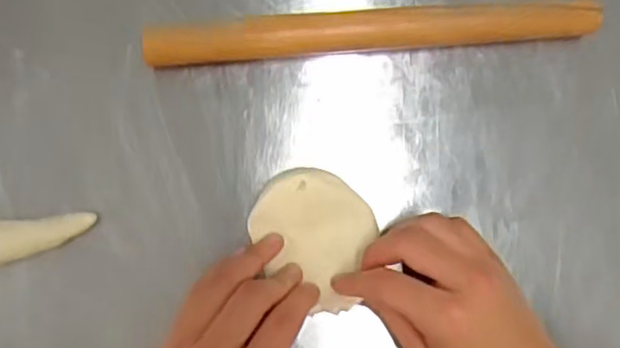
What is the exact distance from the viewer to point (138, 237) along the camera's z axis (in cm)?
42.0

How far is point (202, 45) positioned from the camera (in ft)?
1.376

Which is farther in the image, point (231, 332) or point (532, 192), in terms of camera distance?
point (532, 192)

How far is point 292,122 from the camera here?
432 mm

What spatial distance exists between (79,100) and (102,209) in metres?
0.070

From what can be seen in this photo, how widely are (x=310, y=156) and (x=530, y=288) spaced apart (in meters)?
0.176

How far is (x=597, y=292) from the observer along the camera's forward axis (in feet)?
1.459

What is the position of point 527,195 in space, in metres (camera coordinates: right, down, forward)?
(0.150, 0.015, 0.443)

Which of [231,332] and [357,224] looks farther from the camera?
[357,224]

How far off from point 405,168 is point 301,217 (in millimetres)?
79

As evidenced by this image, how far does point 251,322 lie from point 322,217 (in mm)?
91

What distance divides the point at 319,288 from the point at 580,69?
0.238 meters

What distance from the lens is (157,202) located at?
0.422m

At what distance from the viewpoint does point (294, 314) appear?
37.8 cm

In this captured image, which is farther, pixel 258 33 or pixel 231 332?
pixel 258 33

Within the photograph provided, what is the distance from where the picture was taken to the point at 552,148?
1.463 feet

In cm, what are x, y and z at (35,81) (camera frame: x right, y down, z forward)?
(-17.1, -5.8, 42.4)

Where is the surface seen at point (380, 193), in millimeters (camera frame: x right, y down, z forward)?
(48, 13, 436)

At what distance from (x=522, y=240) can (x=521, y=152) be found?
0.201ft

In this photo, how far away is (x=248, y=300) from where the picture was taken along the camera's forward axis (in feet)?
1.215

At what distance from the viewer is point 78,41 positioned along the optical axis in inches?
16.70
